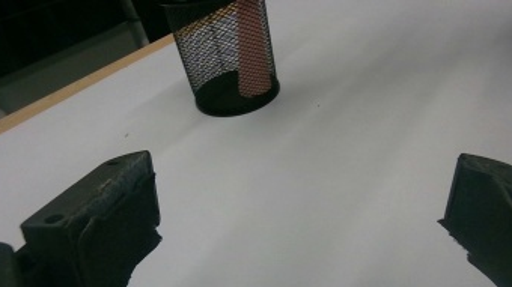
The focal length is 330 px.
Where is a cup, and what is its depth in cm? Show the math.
Location: (225, 57)
Endpoints: (183, 61), (271, 46)
Size in the image = √((271 - 183)² + (61 - 46)²) = 89 px
Physical size ≈ 7.5 cm
Depth = focal length × physical size / size in the image = 330 × 7.5 / 89 = 27.8 cm
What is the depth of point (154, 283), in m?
0.174
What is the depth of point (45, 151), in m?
0.296
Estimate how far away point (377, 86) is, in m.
0.293
